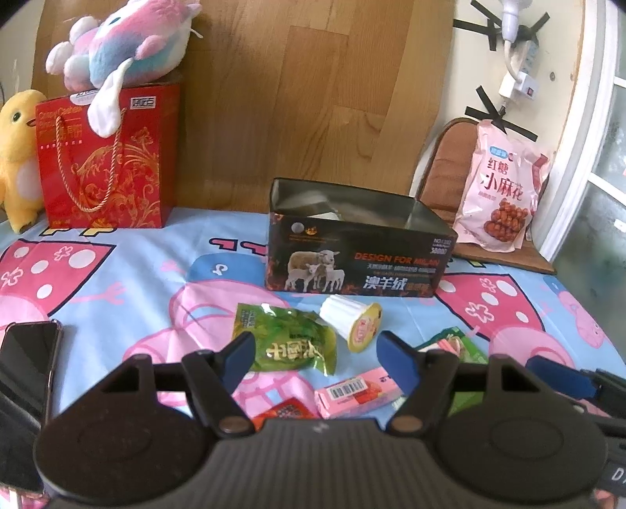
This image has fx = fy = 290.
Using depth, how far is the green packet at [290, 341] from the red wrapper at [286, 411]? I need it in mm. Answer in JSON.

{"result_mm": 59}

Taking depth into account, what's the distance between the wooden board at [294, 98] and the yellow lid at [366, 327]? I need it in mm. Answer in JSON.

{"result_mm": 348}

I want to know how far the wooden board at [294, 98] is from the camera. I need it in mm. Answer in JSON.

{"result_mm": 385}

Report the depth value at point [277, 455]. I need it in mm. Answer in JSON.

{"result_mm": 47}

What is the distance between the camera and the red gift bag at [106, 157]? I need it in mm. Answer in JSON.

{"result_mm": 273}

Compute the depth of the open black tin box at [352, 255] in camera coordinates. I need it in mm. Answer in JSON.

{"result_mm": 282}

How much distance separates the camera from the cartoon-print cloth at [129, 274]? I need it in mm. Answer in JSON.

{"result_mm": 263}

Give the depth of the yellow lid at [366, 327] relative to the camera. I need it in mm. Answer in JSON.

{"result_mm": 241}

